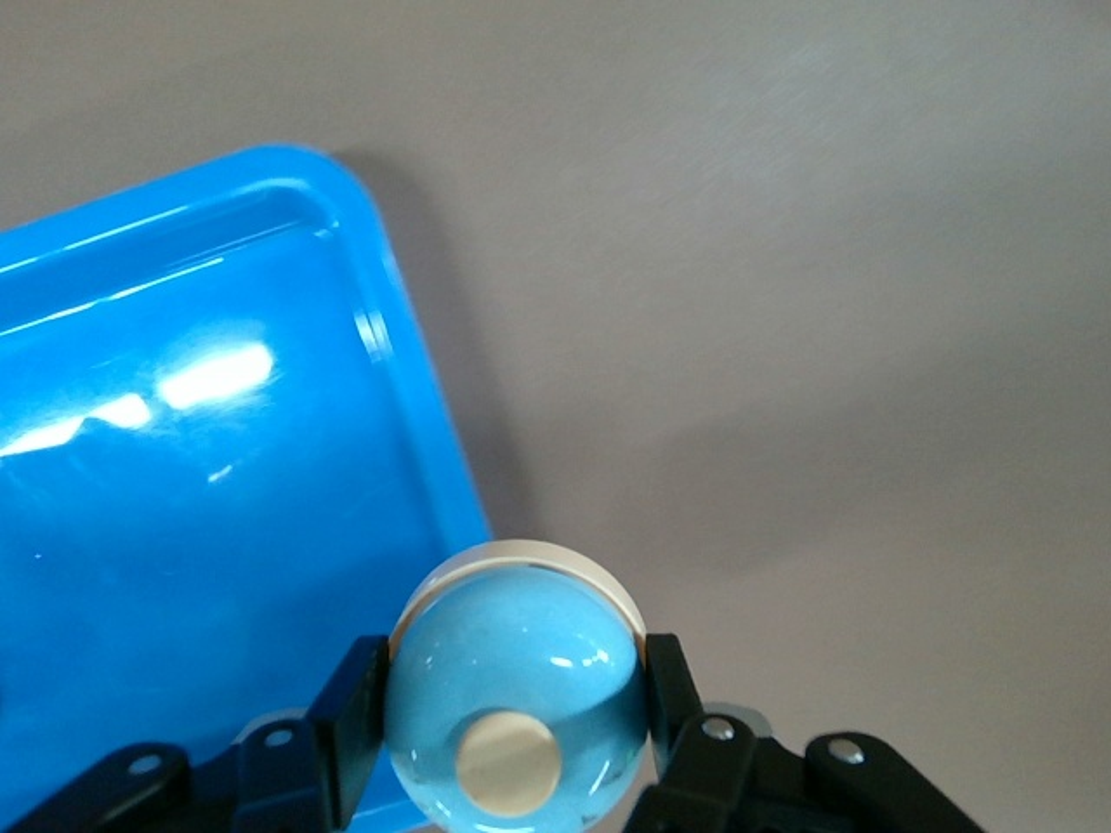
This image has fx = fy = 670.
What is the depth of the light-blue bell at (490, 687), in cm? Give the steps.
True size: about 5.3 cm
Endpoints: (387, 687), (644, 687)
Size in pixels = 644 - 387 = 257 px
Distance from the camera = focal length * true size / size in pixels = 670 * 5.3 / 257 = 13.8 cm
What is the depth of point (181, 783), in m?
0.104
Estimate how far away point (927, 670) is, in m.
0.290
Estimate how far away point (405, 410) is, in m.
0.241
